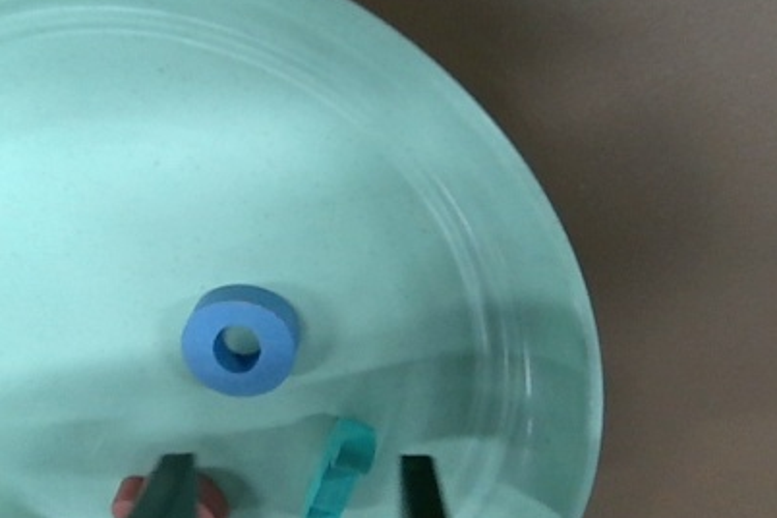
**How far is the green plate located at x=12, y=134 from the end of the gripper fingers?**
9.6 centimeters

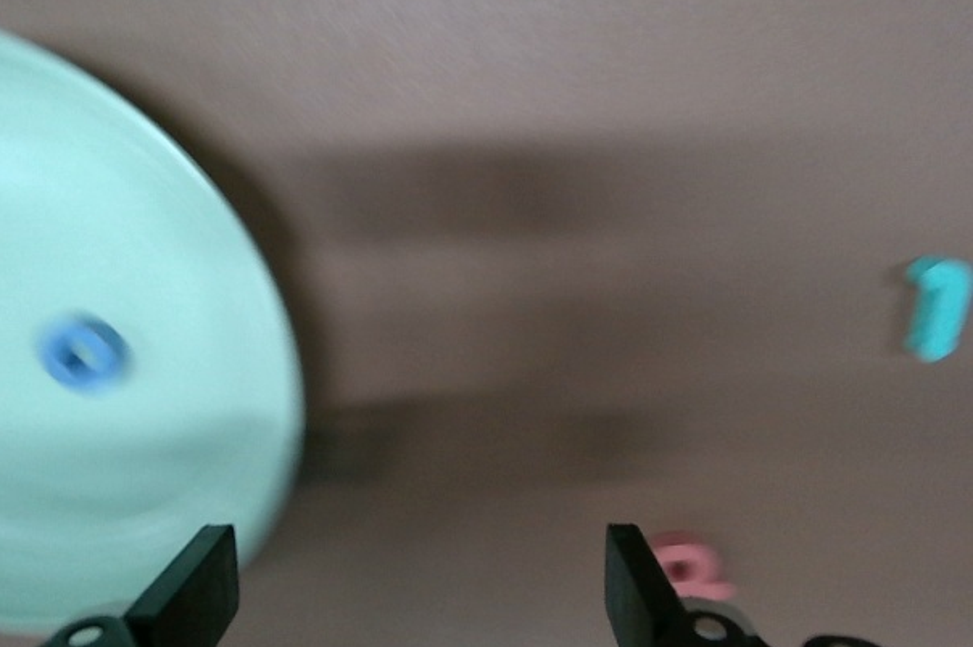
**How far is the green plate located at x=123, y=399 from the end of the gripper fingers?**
11.6 centimeters

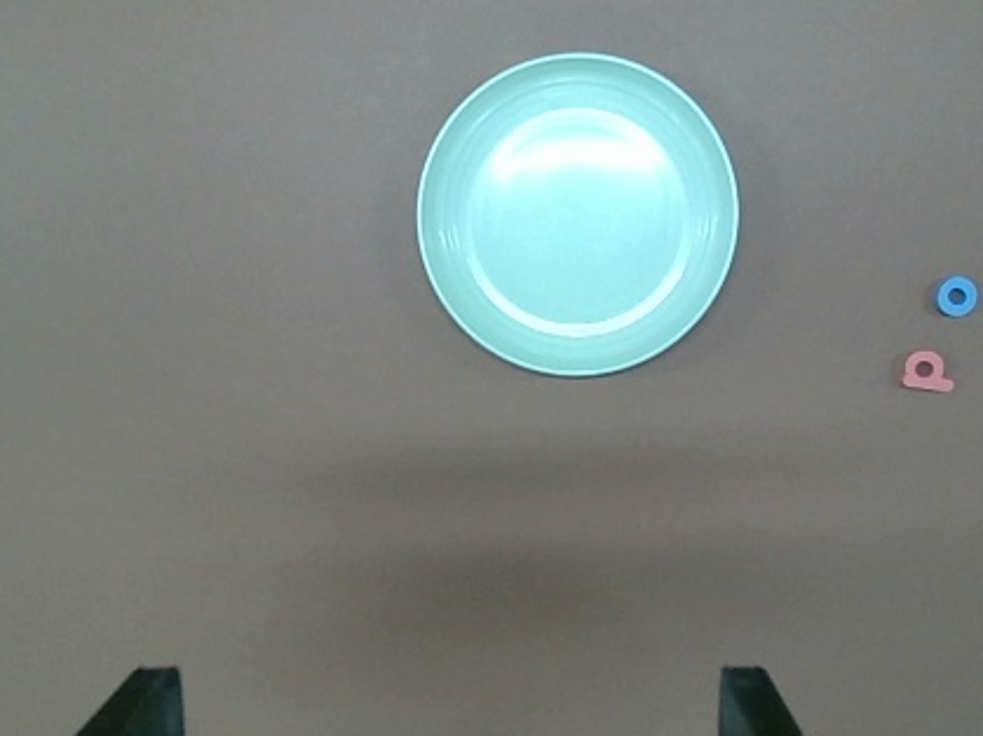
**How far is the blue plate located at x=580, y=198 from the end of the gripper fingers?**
44.1 centimeters

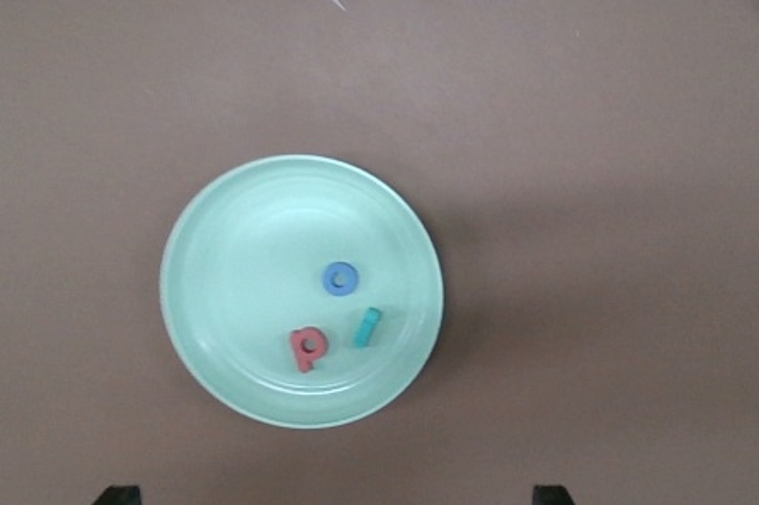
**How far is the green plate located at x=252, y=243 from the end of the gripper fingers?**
32.4 centimeters

